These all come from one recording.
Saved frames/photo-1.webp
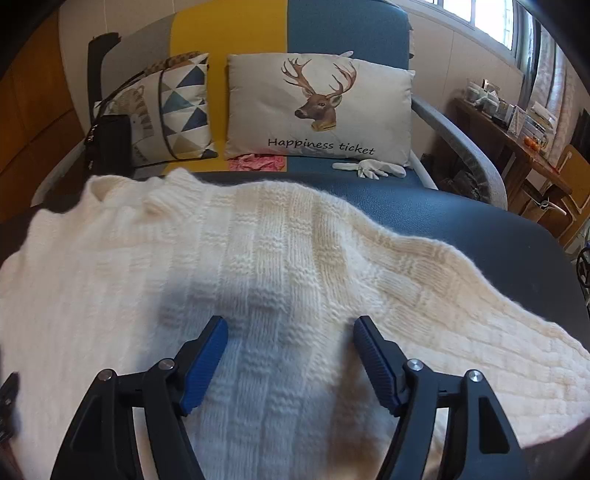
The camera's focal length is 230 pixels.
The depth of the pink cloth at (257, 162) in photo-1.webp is 55.3 cm.
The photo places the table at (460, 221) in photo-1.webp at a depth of 19.3 cm.
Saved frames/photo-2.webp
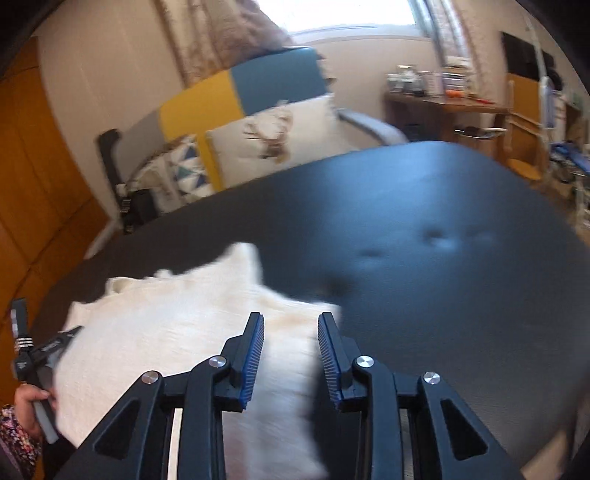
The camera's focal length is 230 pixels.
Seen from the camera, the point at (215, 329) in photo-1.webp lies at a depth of 9.8 cm.
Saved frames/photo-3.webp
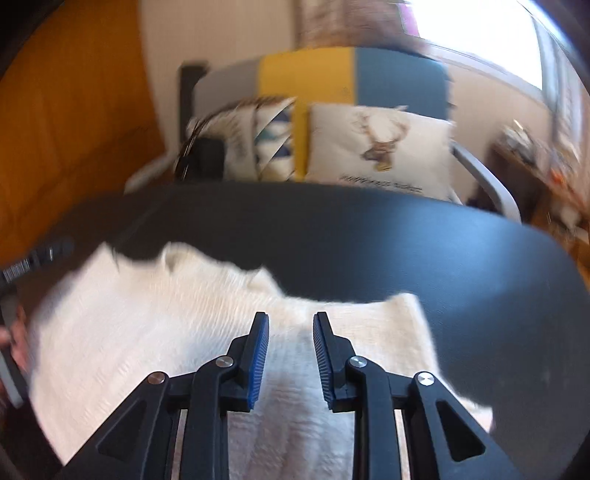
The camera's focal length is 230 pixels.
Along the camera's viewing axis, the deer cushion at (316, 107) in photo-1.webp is 46.6 cm out.
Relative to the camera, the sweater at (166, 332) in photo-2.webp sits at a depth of 18.6 cm.
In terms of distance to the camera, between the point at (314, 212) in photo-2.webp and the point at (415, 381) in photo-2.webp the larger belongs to the point at (314, 212) in photo-2.webp.
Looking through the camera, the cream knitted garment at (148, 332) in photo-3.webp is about 15.9 cm away.
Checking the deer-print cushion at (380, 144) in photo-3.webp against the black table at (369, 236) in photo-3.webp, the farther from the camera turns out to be the deer-print cushion.
